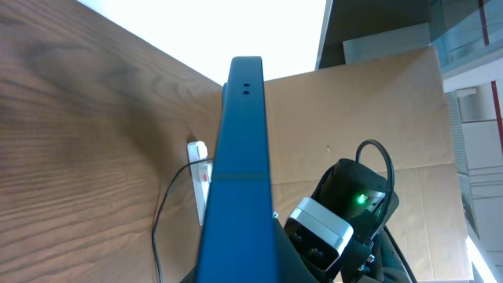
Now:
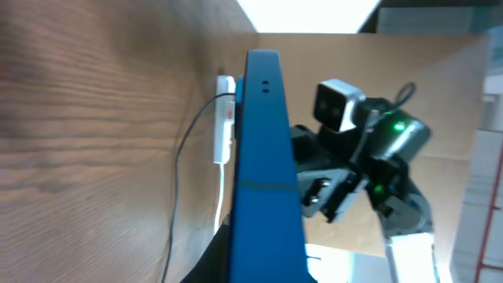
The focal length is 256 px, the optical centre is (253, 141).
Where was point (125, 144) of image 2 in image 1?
[92, 240]
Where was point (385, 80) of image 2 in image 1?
[352, 106]
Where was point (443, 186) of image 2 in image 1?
[438, 194]
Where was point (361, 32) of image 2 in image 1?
[321, 68]
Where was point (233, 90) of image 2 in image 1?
[204, 155]
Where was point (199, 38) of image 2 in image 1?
[159, 118]
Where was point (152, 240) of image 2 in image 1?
out of view
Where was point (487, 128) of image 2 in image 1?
[480, 119]
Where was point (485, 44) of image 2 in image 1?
[431, 55]
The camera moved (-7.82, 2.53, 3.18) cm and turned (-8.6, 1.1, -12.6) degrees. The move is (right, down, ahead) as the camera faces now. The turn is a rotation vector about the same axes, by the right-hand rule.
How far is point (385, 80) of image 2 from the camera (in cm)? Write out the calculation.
In image 1: (352, 106)
Lens distortion: small
With the camera's turn undone = (352, 106) rotated by (8.6, -1.1, 12.6) degrees = (358, 89)
Shift in x = 358 - 385 = -27 px
Pixels from centre = 358 - 253 = 105 px
Depth = (focal length × move right - pixels from centre × move ahead) / shift = (256 × (-7.82) - 105 × 3.18) / (-27) = (-2001.92 - 333.9) / (-27) = -2335.82 / (-27) = 86.5 cm
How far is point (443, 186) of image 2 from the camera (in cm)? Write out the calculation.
In image 1: (438, 194)
Lens distortion: small
With the camera's turn undone = (438, 194) rotated by (8.6, -1.1, 12.6) degrees = (414, 191)
Shift in x = 414 - 443 = -29 px
Pixels from centre = 414 - 253 = 161 px
Depth = (focal length × move right - pixels from centre × move ahead) / shift = (256 × (-7.82) - 161 × 3.18) / (-29) = (-2001.92 - 511.98) / (-29) = -2513.9 / (-29) = 86.7 cm
